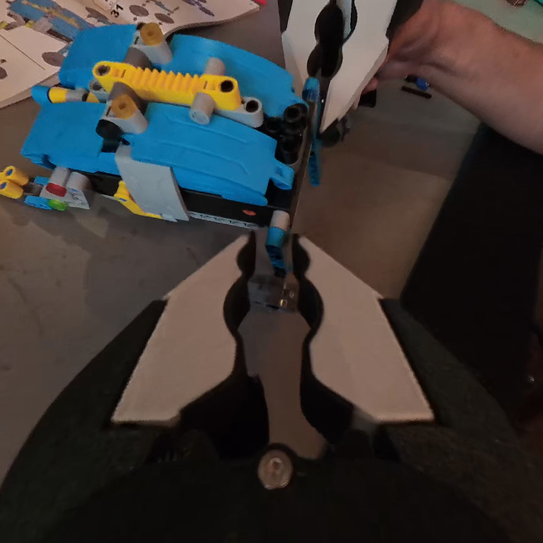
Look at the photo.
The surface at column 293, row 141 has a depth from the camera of 4.8 inches.
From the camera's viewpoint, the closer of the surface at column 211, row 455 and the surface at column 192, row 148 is the surface at column 211, row 455.
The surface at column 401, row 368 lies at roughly 2.9 inches from the camera.
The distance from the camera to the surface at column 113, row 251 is 7.3 inches.
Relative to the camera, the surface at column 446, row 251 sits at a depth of 10.0 inches.
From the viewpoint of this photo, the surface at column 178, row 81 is 4.3 inches away.
